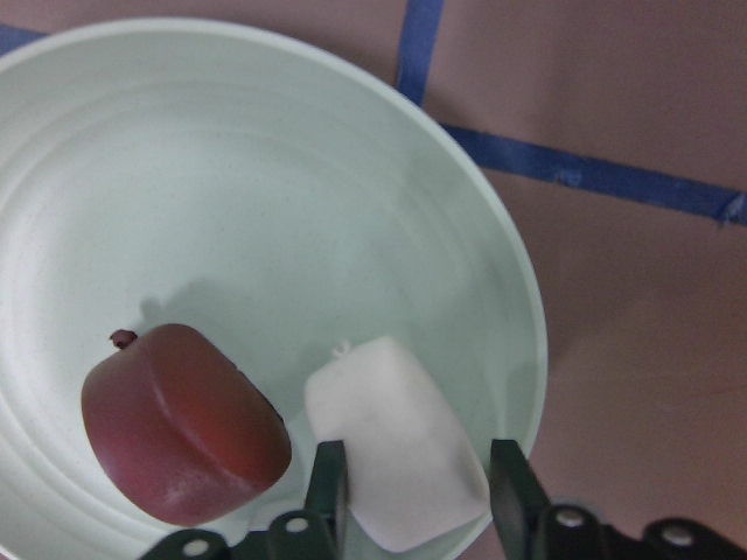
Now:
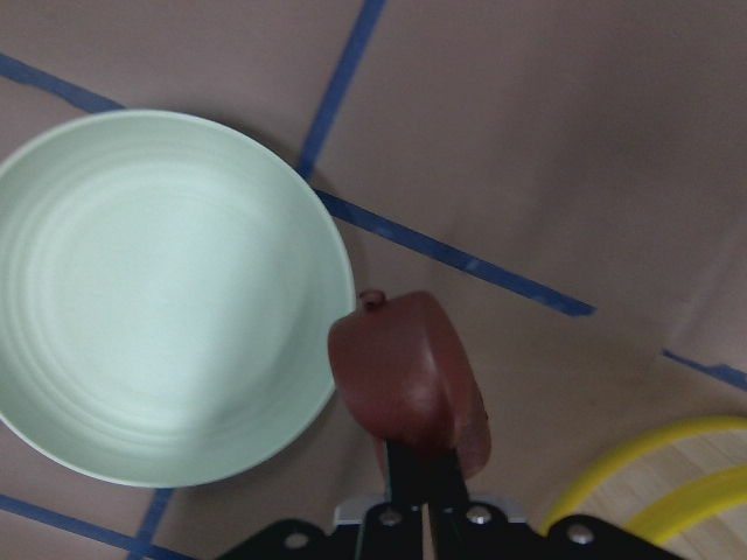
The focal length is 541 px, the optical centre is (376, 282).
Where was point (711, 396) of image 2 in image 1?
out of view
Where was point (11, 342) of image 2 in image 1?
out of view
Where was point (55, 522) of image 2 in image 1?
out of view
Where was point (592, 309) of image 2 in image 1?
out of view
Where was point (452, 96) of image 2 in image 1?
out of view
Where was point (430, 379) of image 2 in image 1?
moved
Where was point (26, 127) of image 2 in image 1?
out of view
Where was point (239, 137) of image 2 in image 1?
[244, 28]
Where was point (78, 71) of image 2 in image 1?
out of view
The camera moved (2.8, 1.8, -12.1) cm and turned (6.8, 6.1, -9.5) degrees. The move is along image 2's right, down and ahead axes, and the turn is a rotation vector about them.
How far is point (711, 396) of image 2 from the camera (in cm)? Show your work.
Match in image 1: out of view, so can't triangulate
Depth by eye ≈ 32.4 cm
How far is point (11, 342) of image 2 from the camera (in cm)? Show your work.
Match in image 1: out of view, so can't triangulate
Depth by eye ≈ 27.7 cm
